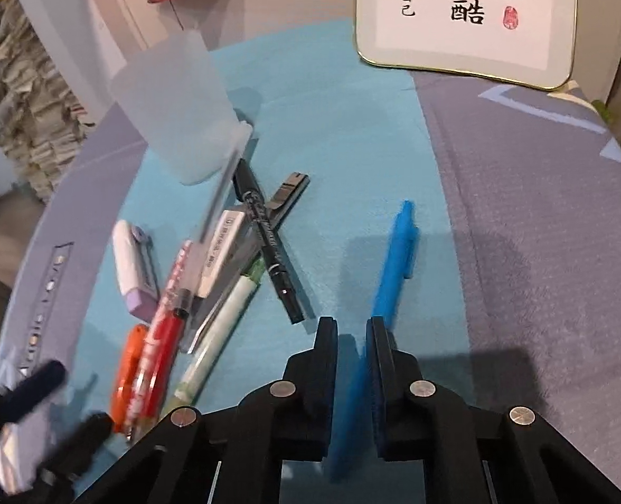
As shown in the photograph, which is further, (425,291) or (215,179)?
(215,179)

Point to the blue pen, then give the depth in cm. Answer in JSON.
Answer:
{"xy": [393, 262], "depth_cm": 15.2}

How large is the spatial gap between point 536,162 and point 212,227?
0.21 m

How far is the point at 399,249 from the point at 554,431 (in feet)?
0.37

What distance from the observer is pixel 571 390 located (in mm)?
101

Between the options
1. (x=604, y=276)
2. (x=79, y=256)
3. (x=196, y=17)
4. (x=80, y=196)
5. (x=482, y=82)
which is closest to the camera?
(x=604, y=276)

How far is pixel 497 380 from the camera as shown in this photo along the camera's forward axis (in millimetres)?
116

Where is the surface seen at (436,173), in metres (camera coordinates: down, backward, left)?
(-0.047, -0.180, -0.075)

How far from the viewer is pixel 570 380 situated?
0.10 metres

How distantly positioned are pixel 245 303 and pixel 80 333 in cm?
14.6

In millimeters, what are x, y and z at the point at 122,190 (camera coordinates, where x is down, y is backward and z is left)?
(-54, -264, 177)

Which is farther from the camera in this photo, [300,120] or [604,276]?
[300,120]

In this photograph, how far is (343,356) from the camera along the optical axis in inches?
5.61

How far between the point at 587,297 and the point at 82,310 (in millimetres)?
327

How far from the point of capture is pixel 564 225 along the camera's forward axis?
0.14 meters

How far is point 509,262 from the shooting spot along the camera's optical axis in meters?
0.14

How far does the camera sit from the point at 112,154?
0.31 meters

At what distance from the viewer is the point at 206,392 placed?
0.15 meters
